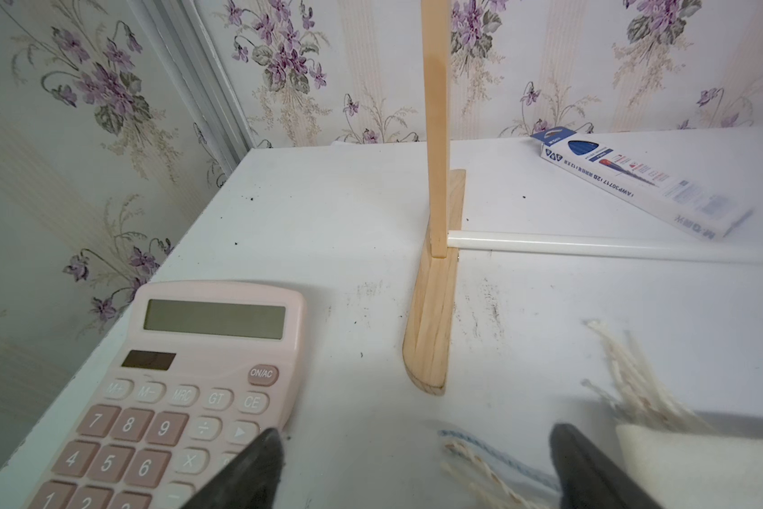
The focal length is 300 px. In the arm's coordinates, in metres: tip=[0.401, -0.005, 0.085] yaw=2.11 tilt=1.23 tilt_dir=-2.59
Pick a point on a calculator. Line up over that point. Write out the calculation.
Calculator: pixel (201, 380)
Spot straight below the gripper: (426, 493)
Gap right in the picture ≈ -0.130 m
Gap up in the picture ≈ 0.049 m
Picture right, in the arm's axes = (cos(yaw), sin(yaw)) = (cos(2.11), sin(2.11)) = (-0.513, 0.858)
Picture up, in the arm's axes = (-sin(yaw), cos(yaw)) = (-0.858, -0.513)
Move = gap right × picture right + gap up × picture up = -0.130 × (-0.513, 0.858) + 0.049 × (-0.858, -0.513) = (0.025, -0.137) m
New position = tip + move = (0.401, -0.005) + (0.025, -0.137) = (0.426, -0.142) m
Length of the move = √(0.025² + (-0.137)²) = 0.139 m
Lined up already (within 0.02 m)? 0.139 ≥ 0.02, so no
